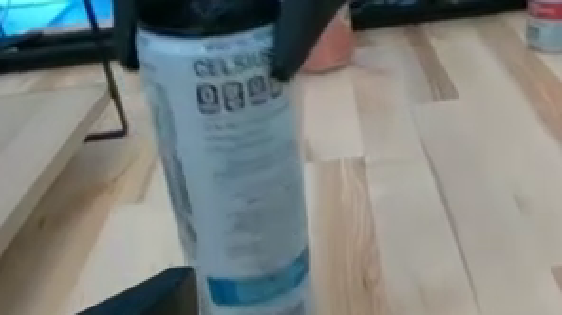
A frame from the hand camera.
**What distance separates the spot at pixel (450, 247) from the camera, in millimetres? Format: JSON**
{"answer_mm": 329}

**Depth difference? the spot at pixel (528, 251) vs. the spot at pixel (287, 150). (in millimetres) Format: JSON**
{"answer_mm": 66}

**Between the spot at pixel (107, 99) and the spot at pixel (452, 23), which is at greater depth? Format: JSON**
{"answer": "spot at pixel (452, 23)"}

**What's the range from the camera to the spot at pixel (430, 105), in millimetres? Format: JSON**
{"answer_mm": 487}

**Please give distance of the spot at pixel (528, 251) from the spot at pixel (287, 150). (in millimetres) Format: JSON**
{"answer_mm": 155}

**Determine whether the spot at pixel (559, 46) is positioned at a distance of less than 1000 millimeters from the camera. Format: JSON**
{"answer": true}

**How far is the spot at pixel (450, 247) from the spot at pixel (559, 46), in millimetres? Format: JSON**
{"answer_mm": 300}

